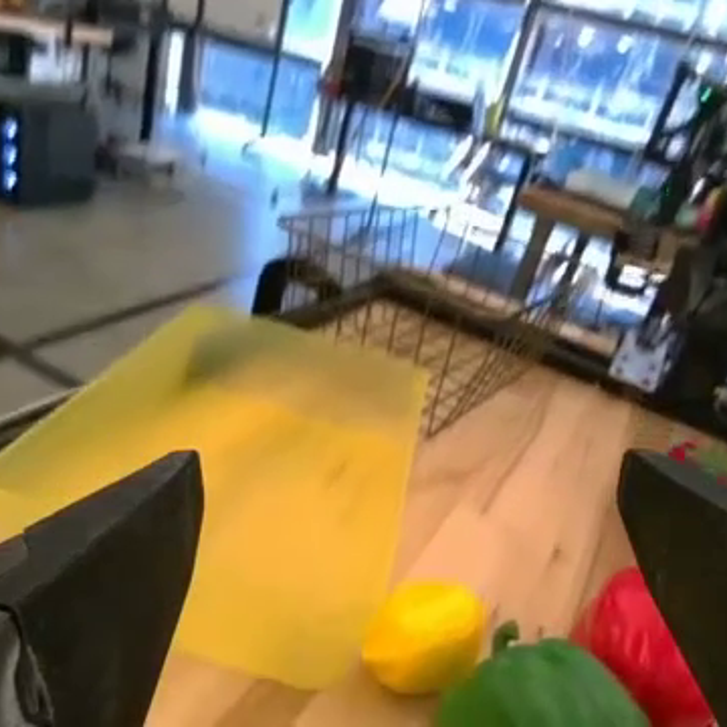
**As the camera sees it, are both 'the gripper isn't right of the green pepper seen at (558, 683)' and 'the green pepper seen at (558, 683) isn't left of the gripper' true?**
yes

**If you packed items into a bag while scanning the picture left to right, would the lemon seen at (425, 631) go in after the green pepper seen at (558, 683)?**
no

